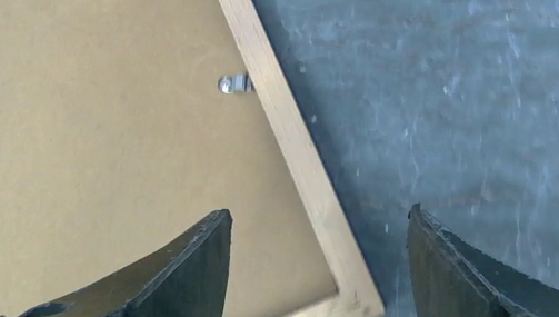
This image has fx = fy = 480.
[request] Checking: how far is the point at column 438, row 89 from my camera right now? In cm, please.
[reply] 22.1 cm
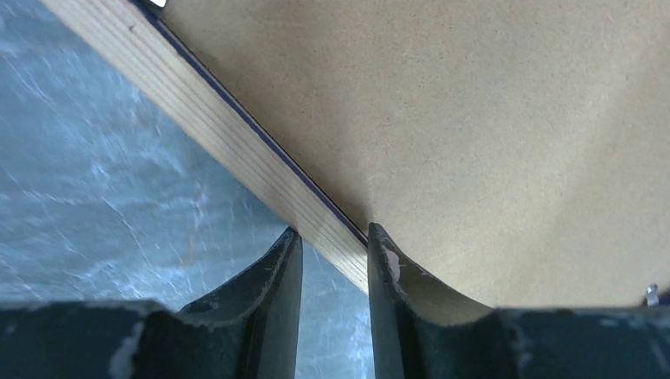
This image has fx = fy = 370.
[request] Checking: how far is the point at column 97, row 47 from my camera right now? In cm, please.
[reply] 10.1 cm
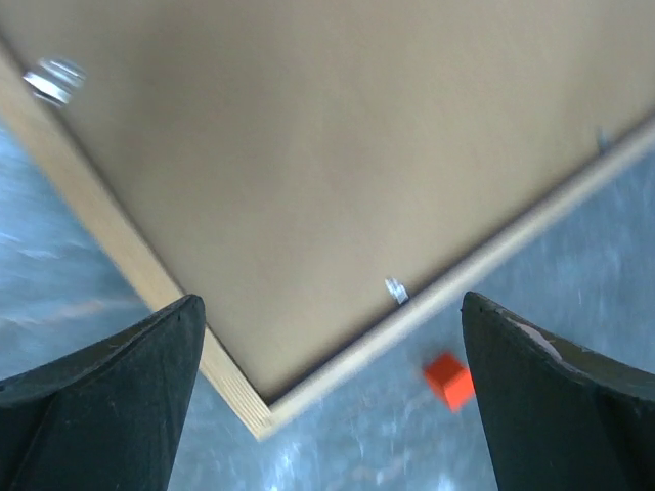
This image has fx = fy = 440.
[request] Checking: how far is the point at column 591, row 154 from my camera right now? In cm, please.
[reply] 33.4 cm
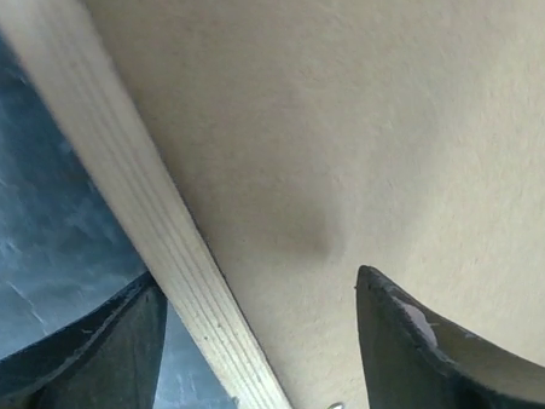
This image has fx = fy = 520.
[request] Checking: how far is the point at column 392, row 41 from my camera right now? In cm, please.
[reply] 14.1 cm
